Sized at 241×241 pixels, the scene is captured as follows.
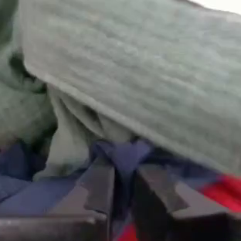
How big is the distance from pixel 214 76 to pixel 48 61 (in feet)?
0.214

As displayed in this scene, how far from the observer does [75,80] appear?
0.343 ft

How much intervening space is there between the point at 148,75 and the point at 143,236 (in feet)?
0.184

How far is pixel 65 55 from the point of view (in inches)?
4.02

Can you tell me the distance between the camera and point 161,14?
9.4 cm

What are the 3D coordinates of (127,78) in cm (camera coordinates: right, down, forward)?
(0.2, -1.6, 9.8)

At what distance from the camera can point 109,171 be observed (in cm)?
8.5

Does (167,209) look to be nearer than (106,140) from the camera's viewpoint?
Yes

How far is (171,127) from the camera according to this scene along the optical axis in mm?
99

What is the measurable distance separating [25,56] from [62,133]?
3.9 cm

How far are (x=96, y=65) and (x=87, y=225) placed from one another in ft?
0.245

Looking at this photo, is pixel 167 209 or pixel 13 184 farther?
pixel 13 184

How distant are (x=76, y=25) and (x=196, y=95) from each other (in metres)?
0.052

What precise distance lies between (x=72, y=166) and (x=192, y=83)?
0.209ft

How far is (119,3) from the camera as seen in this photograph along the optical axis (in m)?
0.094

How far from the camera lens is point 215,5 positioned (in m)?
0.099

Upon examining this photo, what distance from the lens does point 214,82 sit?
9.2 centimetres

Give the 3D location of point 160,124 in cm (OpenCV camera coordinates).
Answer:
(1.5, 0.2, 10.0)

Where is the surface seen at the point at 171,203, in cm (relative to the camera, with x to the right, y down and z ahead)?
(1.3, 2.1, 6.5)

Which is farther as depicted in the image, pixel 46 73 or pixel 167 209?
pixel 46 73

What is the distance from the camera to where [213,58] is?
93mm
